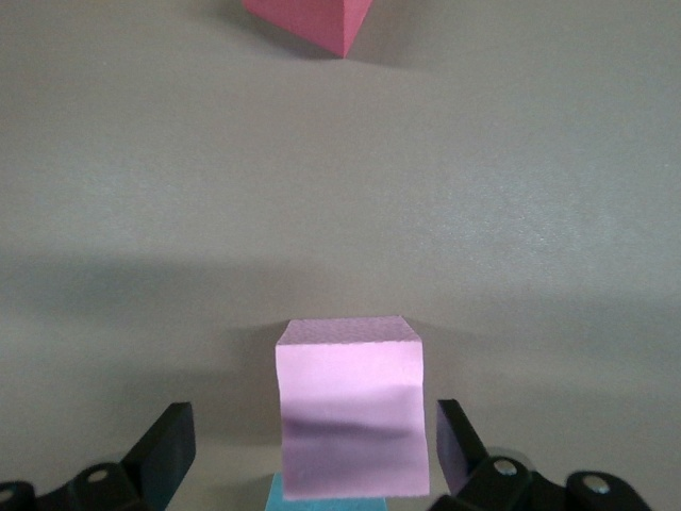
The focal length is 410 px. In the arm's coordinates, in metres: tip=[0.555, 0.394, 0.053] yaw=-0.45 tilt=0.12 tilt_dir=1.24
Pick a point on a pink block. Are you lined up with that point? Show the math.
Pink block: at (349, 409)
Spot straight below the gripper: (315, 407)
Error right in the picture ≈ 0.014 m
Error up in the picture ≈ 0.001 m
Picture right, in the arm's axes = (cos(yaw), sin(yaw)) = (cos(-0.45), sin(-0.45)) = (0.900, -0.435)
Picture up, in the arm's axes = (-sin(yaw), cos(yaw)) = (0.435, 0.900)
Move = error right · picture right + error up · picture up = 0.014 · (0.900, -0.435) + 0.001 · (0.435, 0.900) = (0.013, -0.005) m
Goal = tip + move = (0.555, 0.394) + (0.013, -0.005) = (0.568, 0.389) m
Length of the move = √(0.013² + (-0.005)²) = 0.014 m
Lined up (within 0.02 m)? 0.014 < 0.02, so yes
